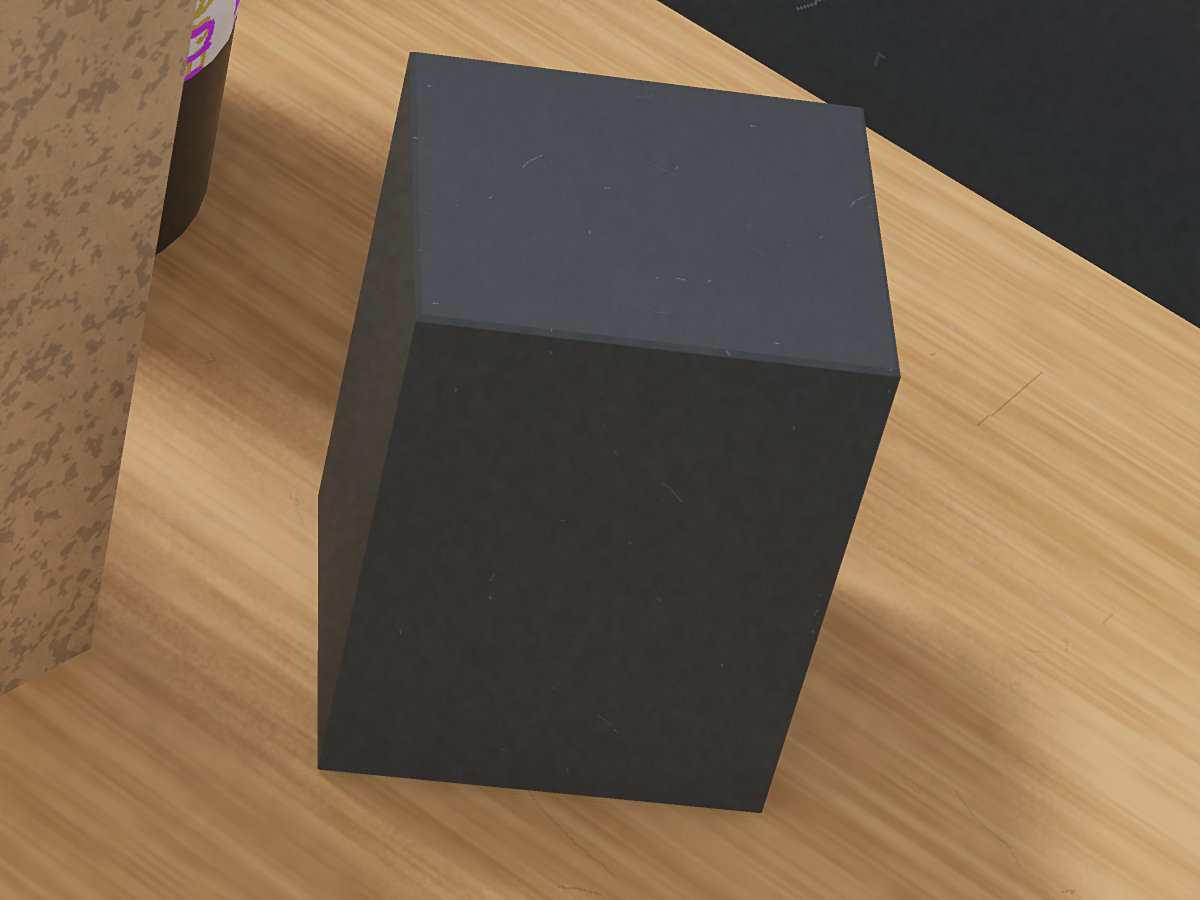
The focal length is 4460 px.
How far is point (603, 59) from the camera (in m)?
0.866
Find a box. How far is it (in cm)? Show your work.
Position in the image: (598, 434)
Endpoints: (564, 793), (653, 82)
Span in pixels = √((653 − 564)² + (793 − 82)²) = 717 px
Physical span ≈ 11.5 cm
Distance from the camera = focal length × physical span ÷ span in pixels = 4460 × 11.5 ÷ 717 = 71.5 cm
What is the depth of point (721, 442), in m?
0.668
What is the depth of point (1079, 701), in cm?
75.9
